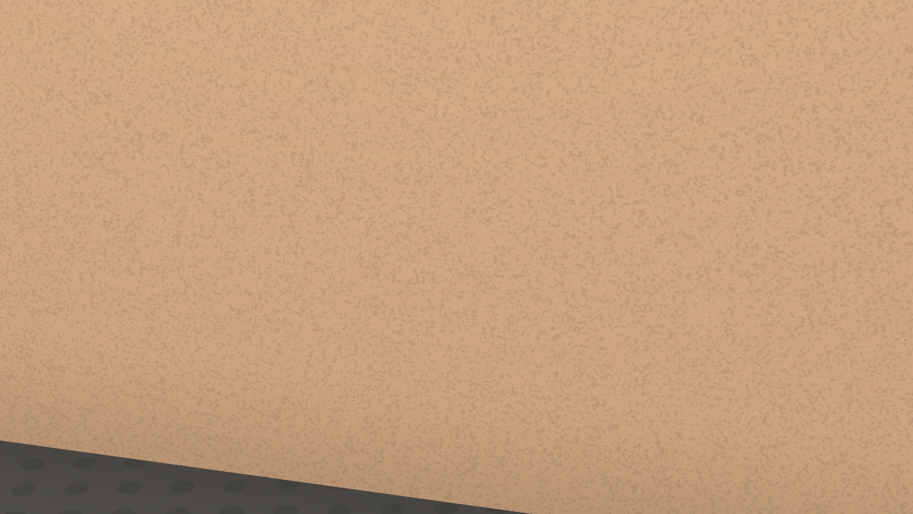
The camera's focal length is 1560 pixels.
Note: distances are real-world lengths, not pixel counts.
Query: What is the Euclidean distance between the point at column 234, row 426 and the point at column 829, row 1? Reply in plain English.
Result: In the real scene, the point at column 234, row 426 and the point at column 829, row 1 are separated by 8.0 inches, point to point.
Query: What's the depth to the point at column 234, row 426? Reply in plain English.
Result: The point at column 234, row 426 lies at roughly 17.7 inches from the camera.
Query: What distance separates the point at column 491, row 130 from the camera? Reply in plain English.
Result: In camera coordinates, the point at column 491, row 130 has a depth of 15.7 inches.
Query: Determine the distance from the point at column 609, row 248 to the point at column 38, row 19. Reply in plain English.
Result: The Euclidean distance from the point at column 609, row 248 to the point at column 38, row 19 measures 6.5 inches.
